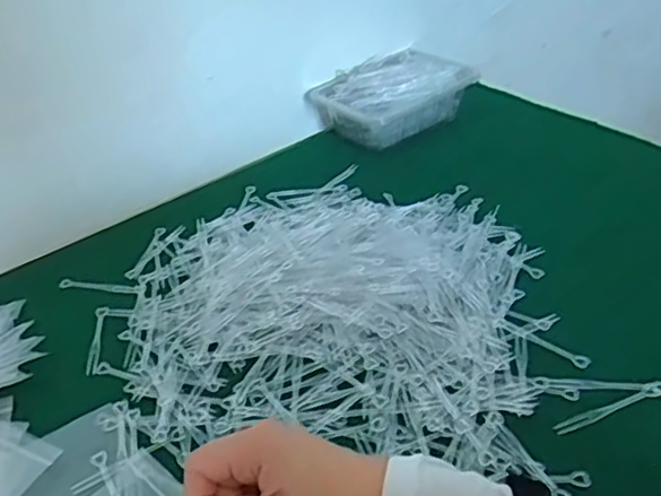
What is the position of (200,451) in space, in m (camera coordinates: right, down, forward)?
(-0.070, 0.109, 0.372)

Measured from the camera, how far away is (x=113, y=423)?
0.525 metres

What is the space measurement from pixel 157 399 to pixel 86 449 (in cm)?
6.3

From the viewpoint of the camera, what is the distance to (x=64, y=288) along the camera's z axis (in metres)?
0.670

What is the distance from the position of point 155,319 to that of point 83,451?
0.142m

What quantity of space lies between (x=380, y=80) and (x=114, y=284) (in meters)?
0.379

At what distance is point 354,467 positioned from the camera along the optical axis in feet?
1.228

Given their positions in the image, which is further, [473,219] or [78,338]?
[473,219]

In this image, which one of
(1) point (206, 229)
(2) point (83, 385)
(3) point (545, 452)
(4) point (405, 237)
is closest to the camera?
(3) point (545, 452)

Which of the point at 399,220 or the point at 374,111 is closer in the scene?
the point at 399,220

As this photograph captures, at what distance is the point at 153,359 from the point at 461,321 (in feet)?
0.841

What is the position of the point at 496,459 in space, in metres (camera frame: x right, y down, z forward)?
(0.112, 0.142, 0.470)

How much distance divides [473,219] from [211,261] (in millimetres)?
256

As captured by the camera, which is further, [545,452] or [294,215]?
[294,215]

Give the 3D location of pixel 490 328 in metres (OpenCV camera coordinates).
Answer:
(0.129, 0.064, 0.565)

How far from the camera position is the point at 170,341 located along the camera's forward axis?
0.590 metres

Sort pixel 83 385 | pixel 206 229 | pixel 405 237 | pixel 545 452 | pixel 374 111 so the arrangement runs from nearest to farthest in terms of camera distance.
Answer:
pixel 545 452 < pixel 83 385 < pixel 405 237 < pixel 206 229 < pixel 374 111

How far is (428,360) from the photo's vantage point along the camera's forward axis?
54.2 cm

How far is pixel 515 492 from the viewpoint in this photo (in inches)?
14.75

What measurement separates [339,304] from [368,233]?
0.305 feet

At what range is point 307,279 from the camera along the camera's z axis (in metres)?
0.609

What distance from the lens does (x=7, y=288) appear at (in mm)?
678

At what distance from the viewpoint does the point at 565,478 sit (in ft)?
1.491
